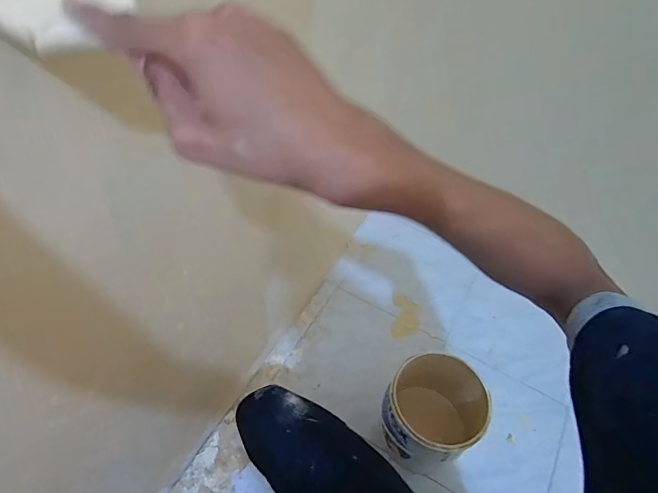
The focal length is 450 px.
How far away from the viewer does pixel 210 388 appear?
32.52 inches

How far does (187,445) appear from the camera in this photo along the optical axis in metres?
0.877

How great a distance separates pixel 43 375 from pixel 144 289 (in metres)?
0.132

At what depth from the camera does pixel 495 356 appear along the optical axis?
107.6 cm

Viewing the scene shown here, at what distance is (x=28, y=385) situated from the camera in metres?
0.430

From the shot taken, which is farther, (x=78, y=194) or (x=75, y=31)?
(x=78, y=194)

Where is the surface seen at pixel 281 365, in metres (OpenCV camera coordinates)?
(-0.111, 0.276, 1.055)

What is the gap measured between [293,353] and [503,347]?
0.503 metres

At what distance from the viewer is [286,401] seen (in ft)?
2.454

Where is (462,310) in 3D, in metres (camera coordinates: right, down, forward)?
(0.336, 0.160, 1.141)

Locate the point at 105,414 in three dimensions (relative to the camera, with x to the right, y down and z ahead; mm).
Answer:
(-285, 215, 579)

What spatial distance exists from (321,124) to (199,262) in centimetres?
43.5

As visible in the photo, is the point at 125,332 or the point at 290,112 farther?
the point at 125,332

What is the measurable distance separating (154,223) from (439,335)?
80.6 cm

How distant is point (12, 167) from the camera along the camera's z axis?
318 mm

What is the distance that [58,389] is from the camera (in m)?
0.471

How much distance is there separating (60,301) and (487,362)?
0.928m

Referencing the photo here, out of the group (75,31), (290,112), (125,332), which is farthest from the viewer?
(125,332)

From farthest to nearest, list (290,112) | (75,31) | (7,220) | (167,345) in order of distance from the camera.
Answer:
(167,345)
(7,220)
(75,31)
(290,112)

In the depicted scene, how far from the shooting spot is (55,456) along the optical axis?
1.714 feet

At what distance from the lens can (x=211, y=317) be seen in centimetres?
70.1

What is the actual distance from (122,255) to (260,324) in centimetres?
49.7
